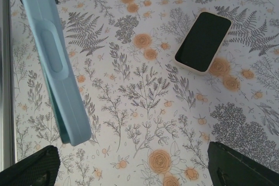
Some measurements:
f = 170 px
Q1. What width must the gripper clear to close on the white-rimmed black-screened phone at pixel (202, 42) (inches)? A rough figure will do. Digits only.
A1. 3

